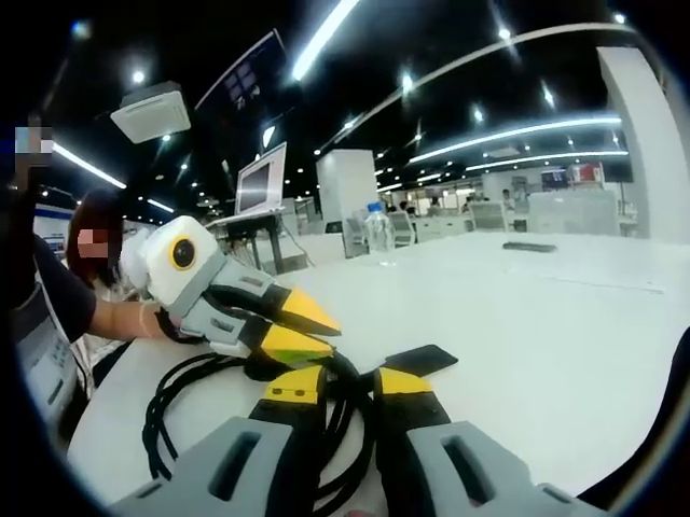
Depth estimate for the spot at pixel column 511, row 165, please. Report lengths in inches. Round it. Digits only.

171

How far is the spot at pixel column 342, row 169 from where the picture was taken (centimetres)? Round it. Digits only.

473

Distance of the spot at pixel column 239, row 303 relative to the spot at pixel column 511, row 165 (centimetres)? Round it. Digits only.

616

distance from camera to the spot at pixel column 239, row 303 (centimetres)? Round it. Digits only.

16

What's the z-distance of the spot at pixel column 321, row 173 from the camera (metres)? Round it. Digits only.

5.01

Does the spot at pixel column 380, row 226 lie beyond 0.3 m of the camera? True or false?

True

